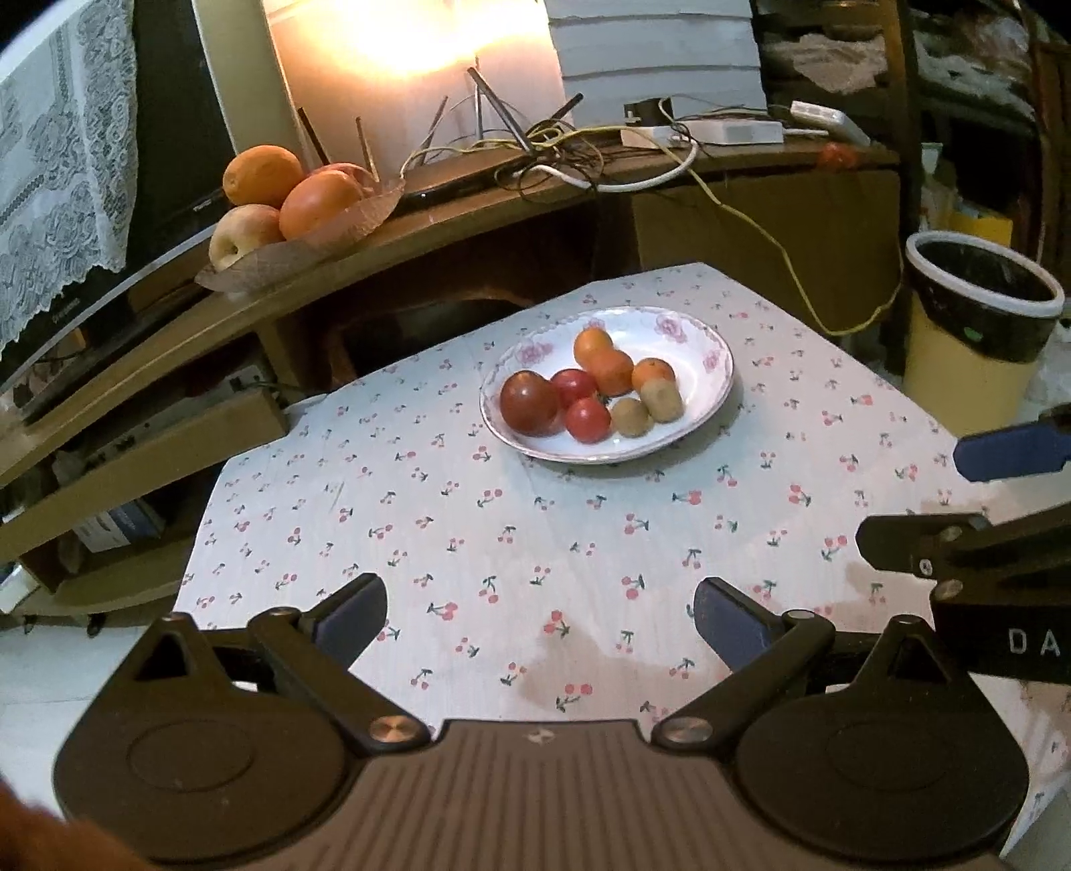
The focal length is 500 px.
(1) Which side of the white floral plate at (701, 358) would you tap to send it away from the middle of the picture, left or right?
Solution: Left
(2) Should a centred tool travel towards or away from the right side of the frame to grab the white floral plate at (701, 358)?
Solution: Towards
